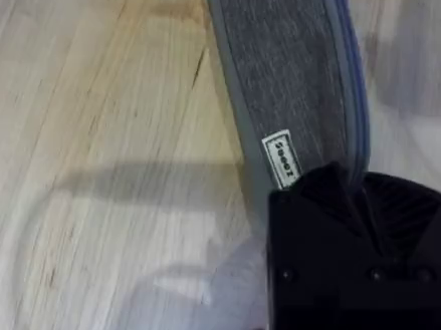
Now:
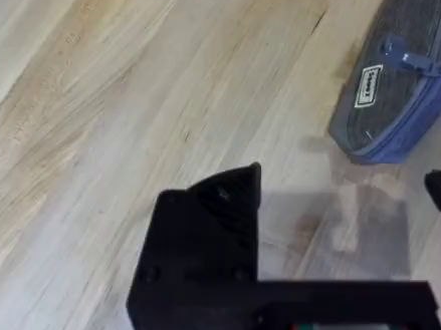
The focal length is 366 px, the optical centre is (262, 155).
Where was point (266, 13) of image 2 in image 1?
[124, 70]
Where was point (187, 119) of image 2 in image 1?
[46, 253]
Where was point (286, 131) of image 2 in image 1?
[192, 229]
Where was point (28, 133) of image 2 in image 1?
out of view
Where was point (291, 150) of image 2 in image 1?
[205, 254]
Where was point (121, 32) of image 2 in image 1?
out of view
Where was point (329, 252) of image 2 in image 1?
out of view
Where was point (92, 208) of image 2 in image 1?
out of view
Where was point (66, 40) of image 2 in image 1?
out of view
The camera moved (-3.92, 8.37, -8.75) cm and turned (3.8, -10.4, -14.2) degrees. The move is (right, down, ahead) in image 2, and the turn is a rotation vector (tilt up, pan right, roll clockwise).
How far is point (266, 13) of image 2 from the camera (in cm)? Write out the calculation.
Same point in image 1: (124, 70)
Lens distortion: small
With the camera's turn undone = (124, 70) rotated by (-3.8, 10.4, 14.2) degrees = (217, 77)
Disparity in y = 77 - 13 = 64 px
Pixels from centre = 77 - 155 = -78 px
Depth = (focal length * move down - pixels from centre * move ahead) / disparity = (366 * 8.37 - (-78) * (-8.75)) / 64 = (3063.42 - 682.5) / 64 = 2380.92 / 64 = 37.2 cm
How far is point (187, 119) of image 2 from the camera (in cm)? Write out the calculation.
Same point in image 1: (46, 253)
Lens distortion: small
With the camera's turn undone = (46, 253) rotated by (-3.8, 10.4, 14.2) degrees = (106, 225)
Disparity in y = 225 - 119 = 106 px
Pixels from centre = 225 - 155 = 70 px
Depth = (focal length * move down - pixels from centre * move ahead) / disparity = (366 * 8.37 - 70 * (-8.75)) / 106 = (3063.42 - (-612.5)) / 106 = 3675.92 / 106 = 34.7 cm
